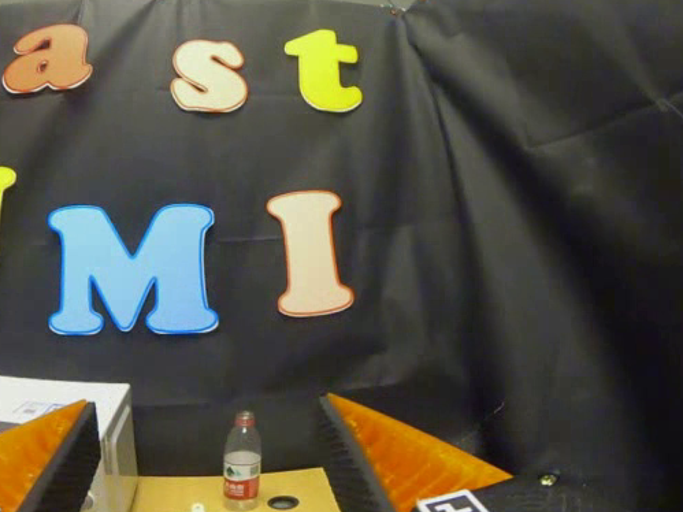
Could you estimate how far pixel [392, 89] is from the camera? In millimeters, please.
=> roughly 1020 mm
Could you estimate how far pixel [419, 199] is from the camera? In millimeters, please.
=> roughly 962 mm
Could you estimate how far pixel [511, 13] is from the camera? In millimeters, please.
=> roughly 771 mm
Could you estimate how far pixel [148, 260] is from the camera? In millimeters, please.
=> roughly 772 mm
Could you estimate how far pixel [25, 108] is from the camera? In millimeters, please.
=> roughly 715 mm
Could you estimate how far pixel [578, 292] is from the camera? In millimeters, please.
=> roughly 741 mm
